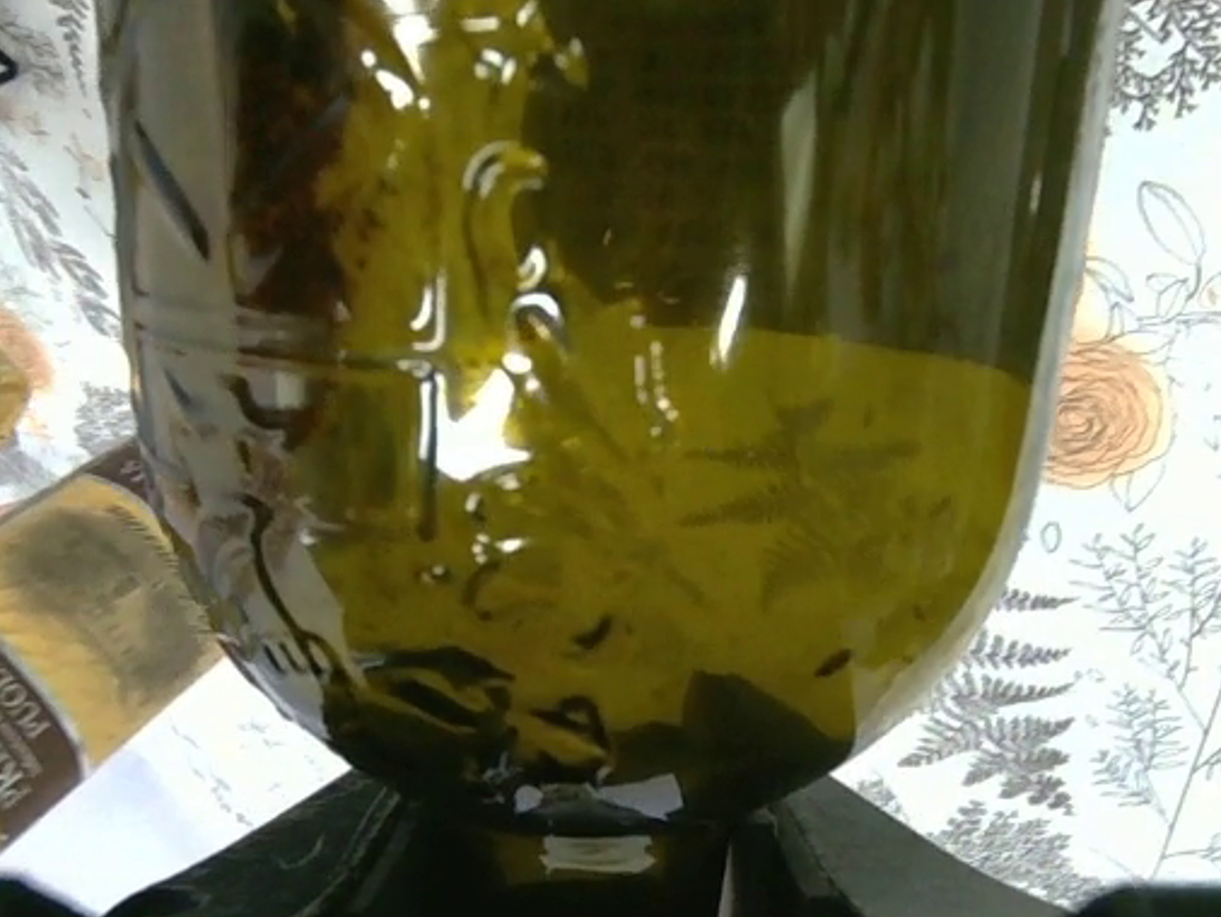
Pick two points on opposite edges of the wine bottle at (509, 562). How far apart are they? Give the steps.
True span: about 6.4 cm
Endpoints: (187, 562), (1007, 562)
Apparent span = 1007 - 187 = 820 px
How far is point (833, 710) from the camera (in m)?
0.079
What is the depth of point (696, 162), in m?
0.062
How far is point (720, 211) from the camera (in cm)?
6.3
